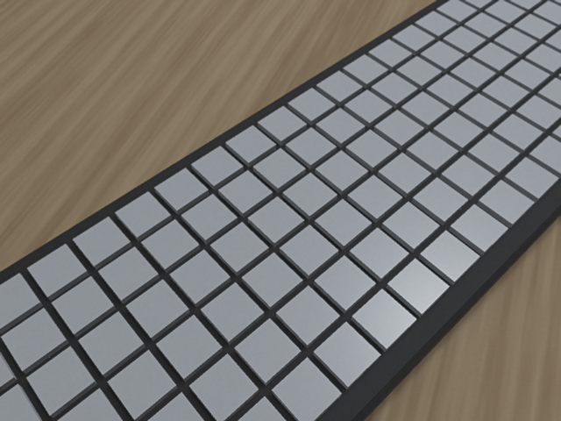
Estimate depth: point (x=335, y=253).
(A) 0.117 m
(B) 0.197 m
B
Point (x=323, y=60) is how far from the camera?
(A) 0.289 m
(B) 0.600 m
A
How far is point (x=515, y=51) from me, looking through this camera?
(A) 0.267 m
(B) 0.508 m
A
